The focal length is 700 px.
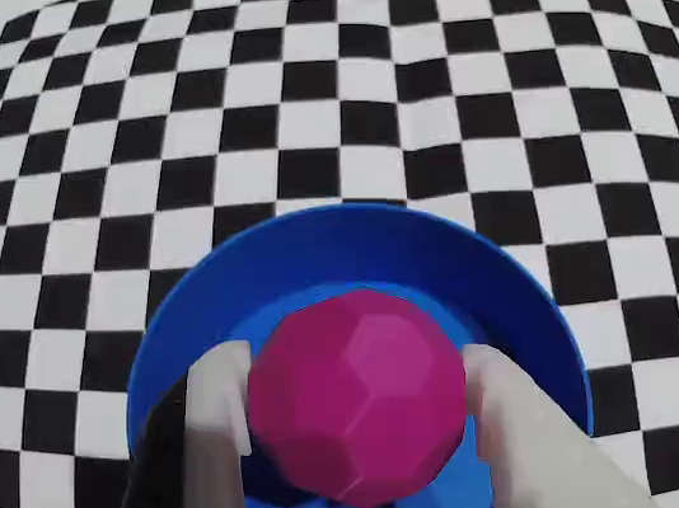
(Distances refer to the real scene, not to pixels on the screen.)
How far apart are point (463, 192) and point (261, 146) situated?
0.223 ft

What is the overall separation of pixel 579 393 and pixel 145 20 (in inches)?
8.88

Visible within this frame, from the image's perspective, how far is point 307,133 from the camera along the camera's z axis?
0.229m

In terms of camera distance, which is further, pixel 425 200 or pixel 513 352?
pixel 425 200

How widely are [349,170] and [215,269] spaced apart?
7.2 cm

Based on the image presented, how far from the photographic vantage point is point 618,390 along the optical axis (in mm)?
180

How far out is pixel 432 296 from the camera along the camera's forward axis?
195 mm

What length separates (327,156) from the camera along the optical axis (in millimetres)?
225

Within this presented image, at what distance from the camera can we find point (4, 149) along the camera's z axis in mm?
240

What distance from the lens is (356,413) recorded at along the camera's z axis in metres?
0.098

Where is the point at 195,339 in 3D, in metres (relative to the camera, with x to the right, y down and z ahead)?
(-0.038, 0.022, 0.176)

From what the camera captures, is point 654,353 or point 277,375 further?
point 654,353

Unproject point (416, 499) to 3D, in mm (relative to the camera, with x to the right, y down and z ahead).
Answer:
(19, 63, 169)

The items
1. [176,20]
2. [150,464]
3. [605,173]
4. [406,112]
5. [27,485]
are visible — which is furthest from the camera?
[176,20]

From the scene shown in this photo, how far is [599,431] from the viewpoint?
0.174 metres

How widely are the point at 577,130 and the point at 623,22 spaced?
6.6 cm

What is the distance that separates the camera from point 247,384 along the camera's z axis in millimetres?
116

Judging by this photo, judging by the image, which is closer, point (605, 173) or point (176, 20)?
point (605, 173)

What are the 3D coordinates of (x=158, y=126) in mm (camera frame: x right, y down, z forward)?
(-65, -45, 237)

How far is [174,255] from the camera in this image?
8.33 inches

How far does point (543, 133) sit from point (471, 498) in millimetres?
121

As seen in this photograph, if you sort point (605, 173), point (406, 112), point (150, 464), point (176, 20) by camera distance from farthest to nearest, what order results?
1. point (176, 20)
2. point (406, 112)
3. point (605, 173)
4. point (150, 464)

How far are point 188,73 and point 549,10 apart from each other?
5.56 inches
